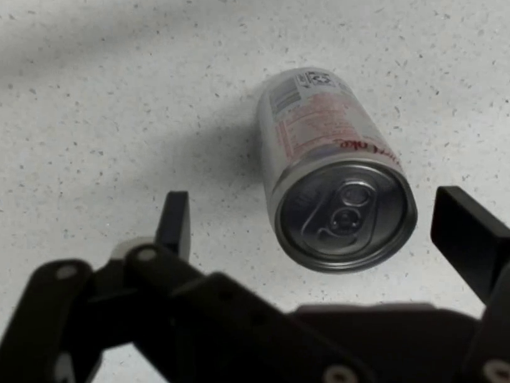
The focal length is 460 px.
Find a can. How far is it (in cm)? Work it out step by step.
Pixel: (340, 198)
Edge pixels: (266, 195), (387, 143)
Span in pixels = sqrt((387 - 266)**2 + (195 - 143)**2) = 132 px
True span ~ 5.1 cm
Distance from the camera = focal length * true span / span in pixels = 460 * 5.1 / 132 = 17.8 cm
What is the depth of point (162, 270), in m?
0.11
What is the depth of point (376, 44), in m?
0.25
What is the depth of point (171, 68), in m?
0.25
